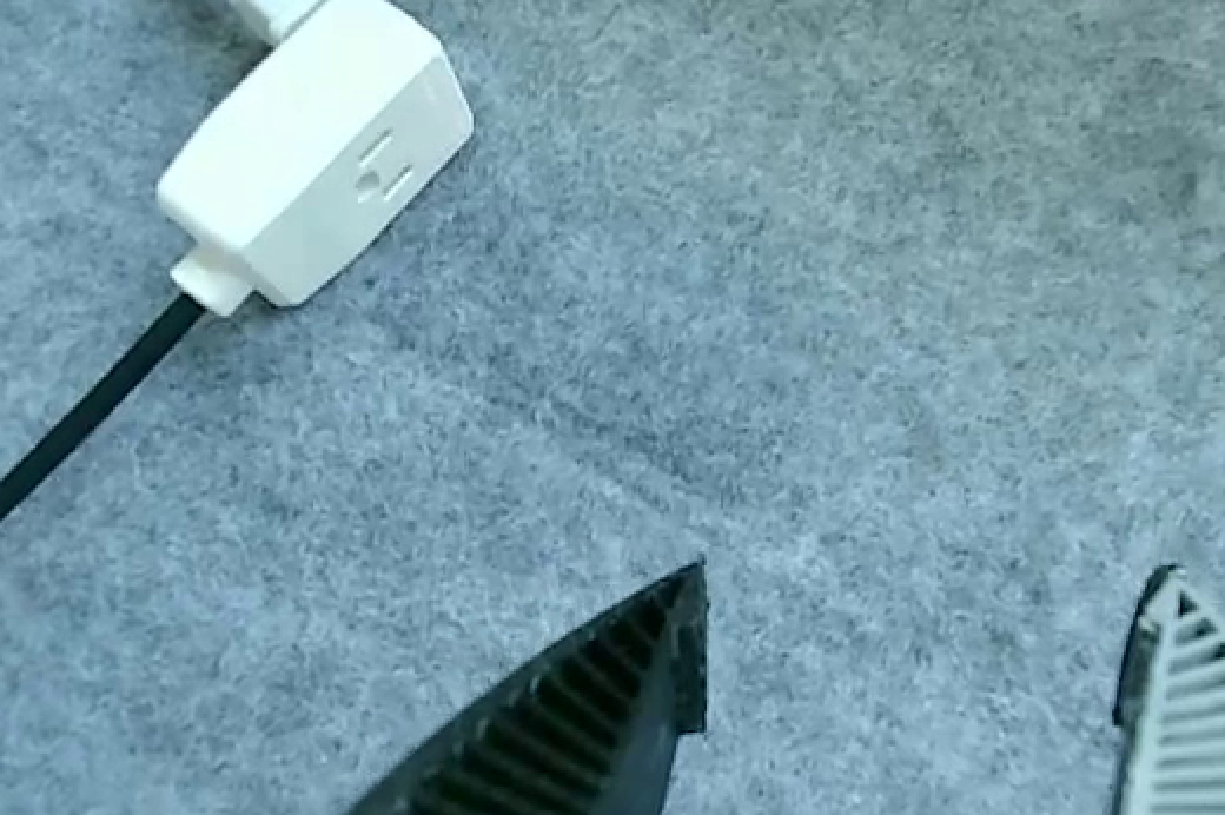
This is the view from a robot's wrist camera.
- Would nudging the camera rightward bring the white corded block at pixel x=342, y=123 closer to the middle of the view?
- No
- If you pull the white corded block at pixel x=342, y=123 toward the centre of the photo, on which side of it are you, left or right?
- Right
